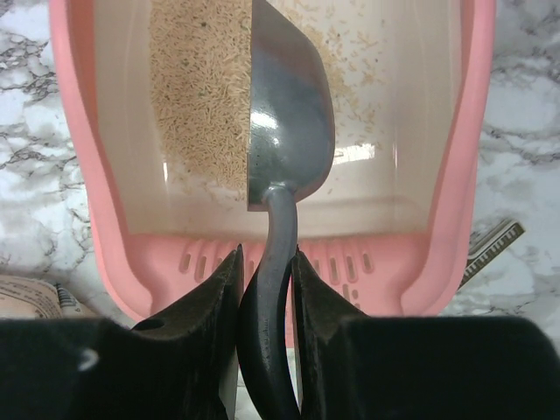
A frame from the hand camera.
<question>Could you work out the distance between the grey metal scoop seen at [289, 122] and the spot at [81, 110] in millimeters?</question>
<answer>139 millimetres</answer>
<question>Compute the depth of the grey metal scoop seen at [289, 122] in camera coordinates. [millimeters]</question>
<answer>139 millimetres</answer>
<question>From the camera's viewpoint, is the spot at [372, 220] closer in than the spot at [145, 384]?</question>
<answer>No</answer>
